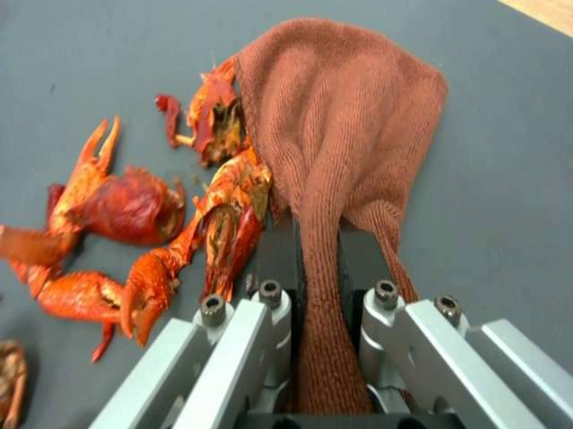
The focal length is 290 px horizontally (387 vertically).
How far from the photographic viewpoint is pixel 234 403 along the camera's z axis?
2.42 inches

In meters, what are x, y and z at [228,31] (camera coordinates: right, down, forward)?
(-0.050, -0.117, 0.244)

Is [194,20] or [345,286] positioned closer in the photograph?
[345,286]

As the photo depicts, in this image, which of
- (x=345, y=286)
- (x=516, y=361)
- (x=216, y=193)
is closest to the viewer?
(x=516, y=361)

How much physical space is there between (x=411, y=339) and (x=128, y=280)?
0.122 meters

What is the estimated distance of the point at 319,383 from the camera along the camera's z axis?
0.096 meters

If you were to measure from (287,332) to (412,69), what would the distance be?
0.151 metres

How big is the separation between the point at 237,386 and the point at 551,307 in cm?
15.2

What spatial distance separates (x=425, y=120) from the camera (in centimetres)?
16.8

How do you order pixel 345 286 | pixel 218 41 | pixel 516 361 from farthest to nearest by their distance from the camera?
pixel 218 41 > pixel 345 286 > pixel 516 361

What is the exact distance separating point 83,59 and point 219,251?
0.631 feet

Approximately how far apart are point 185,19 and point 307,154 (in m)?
0.184

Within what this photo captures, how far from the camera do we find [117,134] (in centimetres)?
18.9

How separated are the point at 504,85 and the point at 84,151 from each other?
0.928 feet

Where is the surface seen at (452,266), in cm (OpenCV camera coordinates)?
(8.2, 1.9, 14.6)

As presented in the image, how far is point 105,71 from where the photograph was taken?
225 millimetres

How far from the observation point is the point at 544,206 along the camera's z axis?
0.160 metres

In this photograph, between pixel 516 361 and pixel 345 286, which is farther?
pixel 345 286

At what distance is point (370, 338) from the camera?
0.089 meters

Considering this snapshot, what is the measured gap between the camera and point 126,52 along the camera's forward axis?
0.771ft

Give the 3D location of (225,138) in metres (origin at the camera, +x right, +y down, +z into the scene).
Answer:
(-0.036, -0.034, 0.168)

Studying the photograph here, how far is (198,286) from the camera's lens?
0.478 feet

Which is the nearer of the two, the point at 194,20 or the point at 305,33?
the point at 305,33
